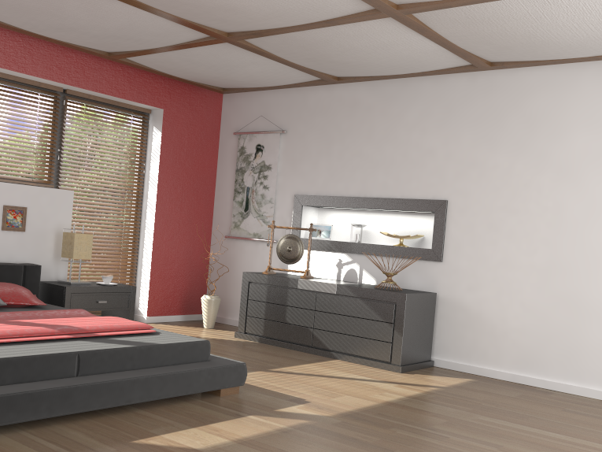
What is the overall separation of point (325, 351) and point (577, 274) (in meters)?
2.02

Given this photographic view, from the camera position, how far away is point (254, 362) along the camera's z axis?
5201mm

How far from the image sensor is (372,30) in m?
4.65

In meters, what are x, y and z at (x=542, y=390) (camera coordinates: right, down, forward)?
(1.76, 1.20, 5.10)

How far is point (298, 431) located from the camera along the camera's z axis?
11.3 ft

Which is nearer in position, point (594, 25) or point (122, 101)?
point (594, 25)

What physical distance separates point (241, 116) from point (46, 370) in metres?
4.46

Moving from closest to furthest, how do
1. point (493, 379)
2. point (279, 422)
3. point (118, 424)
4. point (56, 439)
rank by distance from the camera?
point (56, 439)
point (118, 424)
point (279, 422)
point (493, 379)

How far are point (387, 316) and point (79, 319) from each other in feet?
7.80

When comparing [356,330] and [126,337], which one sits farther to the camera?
[356,330]

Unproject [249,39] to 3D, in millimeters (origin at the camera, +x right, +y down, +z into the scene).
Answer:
(-379, -1373, 5187)

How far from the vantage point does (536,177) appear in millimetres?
5360

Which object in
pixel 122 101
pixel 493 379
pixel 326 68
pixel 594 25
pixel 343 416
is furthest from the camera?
pixel 122 101

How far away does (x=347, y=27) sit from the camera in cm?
464

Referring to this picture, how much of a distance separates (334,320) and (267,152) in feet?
6.80

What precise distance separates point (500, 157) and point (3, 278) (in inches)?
156

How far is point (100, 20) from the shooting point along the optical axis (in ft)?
15.7

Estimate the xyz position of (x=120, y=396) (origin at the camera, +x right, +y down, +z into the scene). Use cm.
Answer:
(-90, 85, 342)

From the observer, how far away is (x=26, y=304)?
15.7ft

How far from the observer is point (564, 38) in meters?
4.37

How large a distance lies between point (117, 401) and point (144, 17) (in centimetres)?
264

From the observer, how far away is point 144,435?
10.3 feet

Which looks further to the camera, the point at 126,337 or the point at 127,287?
the point at 127,287
